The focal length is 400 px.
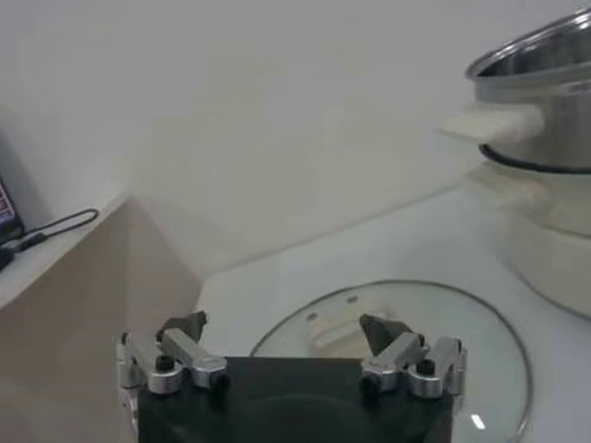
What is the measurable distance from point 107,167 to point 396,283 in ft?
1.64

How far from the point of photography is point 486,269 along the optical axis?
46.7cm

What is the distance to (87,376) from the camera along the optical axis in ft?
2.61

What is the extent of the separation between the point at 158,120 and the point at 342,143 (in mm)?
301

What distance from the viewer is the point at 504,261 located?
0.47 meters

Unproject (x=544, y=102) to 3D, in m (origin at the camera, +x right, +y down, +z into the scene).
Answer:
(0.170, -0.081, 0.281)

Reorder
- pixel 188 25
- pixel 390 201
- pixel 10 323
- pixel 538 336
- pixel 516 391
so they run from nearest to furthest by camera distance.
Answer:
pixel 516 391
pixel 538 336
pixel 188 25
pixel 390 201
pixel 10 323

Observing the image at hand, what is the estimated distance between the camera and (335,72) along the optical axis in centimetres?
61.3

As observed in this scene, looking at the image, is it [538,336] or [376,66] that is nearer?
[538,336]

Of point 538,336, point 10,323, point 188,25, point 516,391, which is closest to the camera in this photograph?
point 516,391

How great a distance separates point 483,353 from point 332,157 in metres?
0.39

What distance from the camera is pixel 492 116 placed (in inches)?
12.21

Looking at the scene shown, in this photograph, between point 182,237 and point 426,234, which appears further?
point 182,237

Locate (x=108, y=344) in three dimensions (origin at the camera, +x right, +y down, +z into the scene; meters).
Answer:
(-0.376, 0.248, 0.769)

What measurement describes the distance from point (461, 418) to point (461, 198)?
39.6 cm

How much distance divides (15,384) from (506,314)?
0.93m

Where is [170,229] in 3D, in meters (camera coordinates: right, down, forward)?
(-0.224, 0.014, 0.694)

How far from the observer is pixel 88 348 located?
0.77 m

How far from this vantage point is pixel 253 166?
0.66 metres

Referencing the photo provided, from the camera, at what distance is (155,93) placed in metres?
0.61

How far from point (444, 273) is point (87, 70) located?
0.60 meters

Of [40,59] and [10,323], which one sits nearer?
[40,59]

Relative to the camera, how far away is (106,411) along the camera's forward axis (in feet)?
2.72
